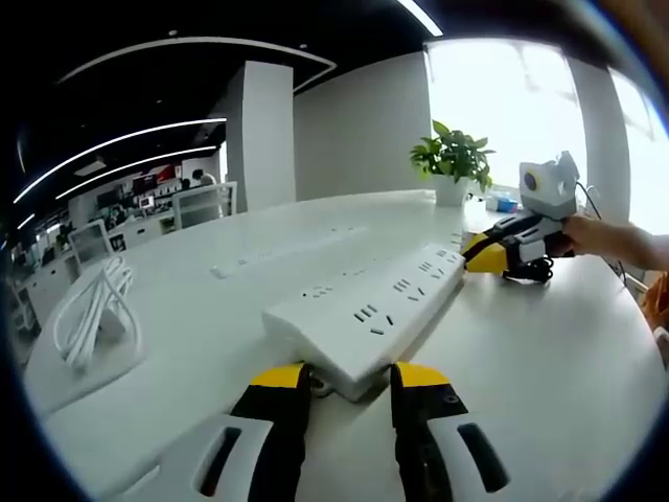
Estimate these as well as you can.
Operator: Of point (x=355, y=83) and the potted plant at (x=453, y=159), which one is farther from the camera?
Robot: point (x=355, y=83)
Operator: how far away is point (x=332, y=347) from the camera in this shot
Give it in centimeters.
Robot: approximately 10.7 cm
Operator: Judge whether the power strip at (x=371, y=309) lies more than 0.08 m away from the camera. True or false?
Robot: true
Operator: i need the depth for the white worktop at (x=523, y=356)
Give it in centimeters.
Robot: approximately 11.2 cm
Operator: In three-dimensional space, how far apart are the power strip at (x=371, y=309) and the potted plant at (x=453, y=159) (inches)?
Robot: approximately 32.4 in
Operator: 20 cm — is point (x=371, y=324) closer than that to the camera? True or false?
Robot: true
